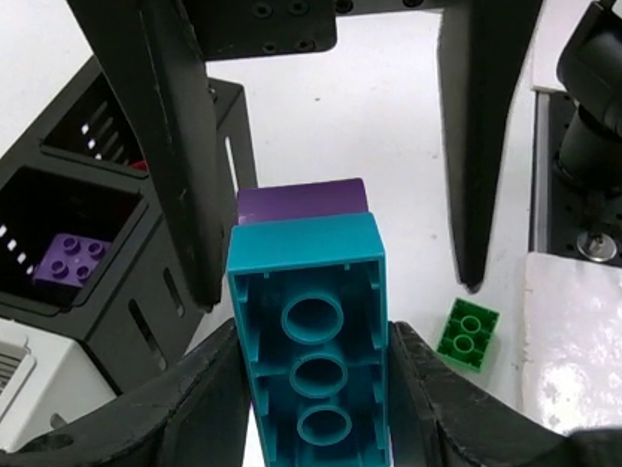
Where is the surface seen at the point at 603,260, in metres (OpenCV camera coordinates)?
(0.225, 0.020, 0.436)

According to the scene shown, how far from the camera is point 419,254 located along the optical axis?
1.472ft

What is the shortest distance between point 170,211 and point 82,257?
236 mm

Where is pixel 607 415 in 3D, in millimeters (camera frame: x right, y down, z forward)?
(193, 118, 363)

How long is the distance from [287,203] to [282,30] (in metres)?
0.057

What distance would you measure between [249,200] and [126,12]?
47mm

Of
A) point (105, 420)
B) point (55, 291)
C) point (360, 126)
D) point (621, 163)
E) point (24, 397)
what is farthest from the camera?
point (360, 126)

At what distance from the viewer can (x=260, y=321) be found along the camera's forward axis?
127mm

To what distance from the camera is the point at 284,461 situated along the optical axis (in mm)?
141

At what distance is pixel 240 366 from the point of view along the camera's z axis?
13.1 centimetres

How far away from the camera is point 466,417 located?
81 millimetres

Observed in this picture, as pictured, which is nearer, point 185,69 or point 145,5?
point 145,5

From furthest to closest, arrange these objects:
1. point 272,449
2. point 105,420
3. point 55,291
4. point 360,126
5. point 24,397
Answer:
point 360,126 → point 55,291 → point 24,397 → point 272,449 → point 105,420

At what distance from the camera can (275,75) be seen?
58.5 centimetres

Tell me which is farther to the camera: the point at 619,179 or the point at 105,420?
the point at 619,179

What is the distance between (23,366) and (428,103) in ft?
1.394

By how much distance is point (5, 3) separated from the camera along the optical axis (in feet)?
2.200

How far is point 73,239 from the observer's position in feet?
1.136

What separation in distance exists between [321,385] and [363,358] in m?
0.012

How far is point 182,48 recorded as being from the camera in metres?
0.141

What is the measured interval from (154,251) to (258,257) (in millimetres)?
204

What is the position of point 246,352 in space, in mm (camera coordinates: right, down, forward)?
(-13, 25, 123)

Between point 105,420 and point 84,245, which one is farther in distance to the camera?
point 84,245
